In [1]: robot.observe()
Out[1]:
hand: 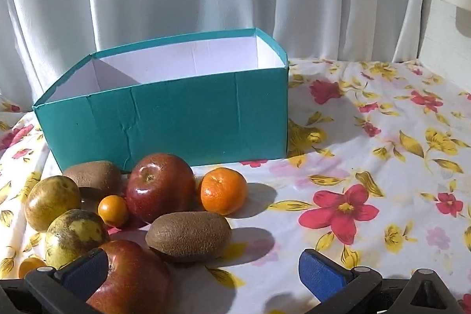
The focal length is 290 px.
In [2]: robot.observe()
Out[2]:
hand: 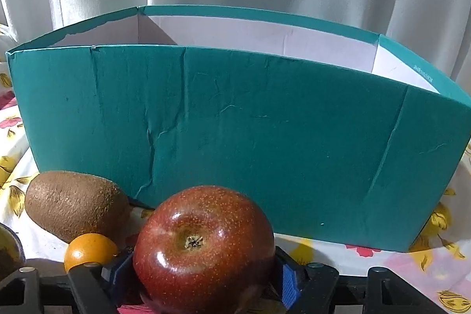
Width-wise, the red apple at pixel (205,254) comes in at 5.8 cm.
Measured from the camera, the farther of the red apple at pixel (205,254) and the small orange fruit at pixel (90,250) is the small orange fruit.
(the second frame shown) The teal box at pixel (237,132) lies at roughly 14.0 cm from the camera.
